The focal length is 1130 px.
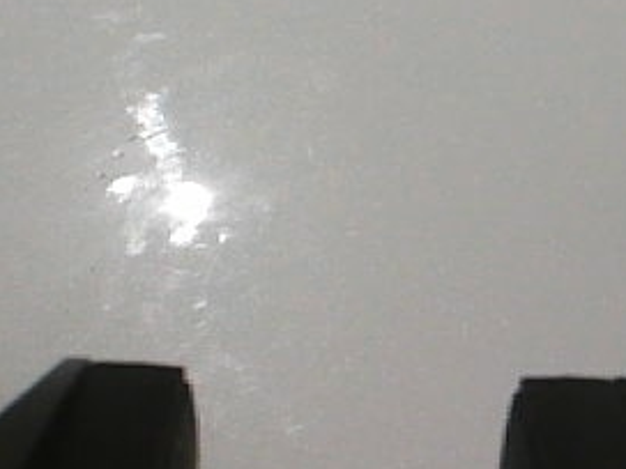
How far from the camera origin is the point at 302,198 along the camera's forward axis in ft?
1.290

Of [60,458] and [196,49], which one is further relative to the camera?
[196,49]

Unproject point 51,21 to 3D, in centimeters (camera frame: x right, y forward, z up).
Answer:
(-9.8, 42.7, 8.0)

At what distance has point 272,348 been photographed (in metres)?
0.368

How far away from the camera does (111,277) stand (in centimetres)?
37.8

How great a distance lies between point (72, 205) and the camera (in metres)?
0.391

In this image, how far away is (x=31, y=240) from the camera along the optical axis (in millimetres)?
385

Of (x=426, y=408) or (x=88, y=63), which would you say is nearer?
(x=426, y=408)

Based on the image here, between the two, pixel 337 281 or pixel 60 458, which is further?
pixel 337 281

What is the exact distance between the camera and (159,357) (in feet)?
1.204

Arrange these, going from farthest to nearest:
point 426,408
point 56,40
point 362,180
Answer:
1. point 56,40
2. point 362,180
3. point 426,408

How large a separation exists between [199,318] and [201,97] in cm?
8.7

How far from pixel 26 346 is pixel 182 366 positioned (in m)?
0.050

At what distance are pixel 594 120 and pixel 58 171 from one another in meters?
0.194

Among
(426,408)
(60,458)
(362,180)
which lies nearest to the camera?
(60,458)

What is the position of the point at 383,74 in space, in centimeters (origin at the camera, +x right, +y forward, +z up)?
(2.6, 41.9, 6.0)

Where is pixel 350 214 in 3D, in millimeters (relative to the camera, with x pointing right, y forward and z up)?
(13, 391, 7)

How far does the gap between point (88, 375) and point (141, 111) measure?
30.4 centimetres

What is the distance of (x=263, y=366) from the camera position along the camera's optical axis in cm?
36.5

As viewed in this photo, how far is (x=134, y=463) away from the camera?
0.330 ft

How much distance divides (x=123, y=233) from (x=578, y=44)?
0.609 ft

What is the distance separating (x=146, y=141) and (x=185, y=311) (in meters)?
0.068

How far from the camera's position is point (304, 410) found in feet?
1.175
